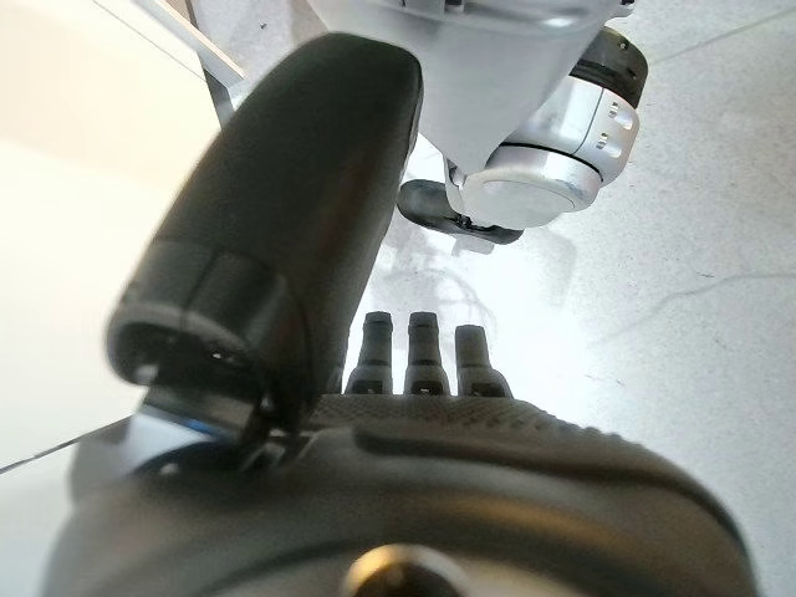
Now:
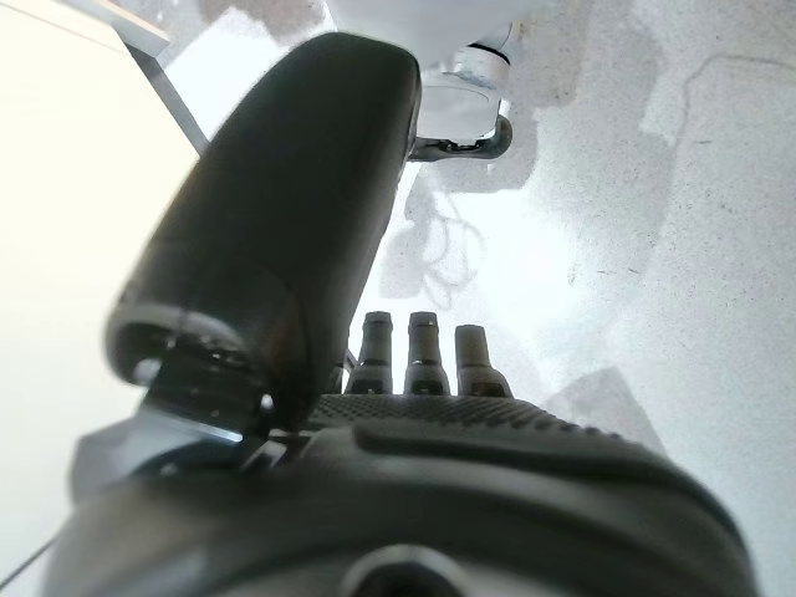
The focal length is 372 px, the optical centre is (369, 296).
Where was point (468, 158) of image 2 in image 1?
[479, 238]
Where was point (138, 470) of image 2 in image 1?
on the gripper
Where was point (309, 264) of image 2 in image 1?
on the gripper
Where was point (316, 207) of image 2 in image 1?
on the gripper
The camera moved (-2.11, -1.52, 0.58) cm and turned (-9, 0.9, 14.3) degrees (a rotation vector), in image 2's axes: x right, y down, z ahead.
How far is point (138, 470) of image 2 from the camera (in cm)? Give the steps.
Match in image 1: it moves with the camera, so can't triangulate
Depth by eye ≈ 5.7 cm
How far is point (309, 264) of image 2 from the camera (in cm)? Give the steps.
Match in image 1: it moves with the camera, so can't triangulate
Depth by eye ≈ 5.2 cm
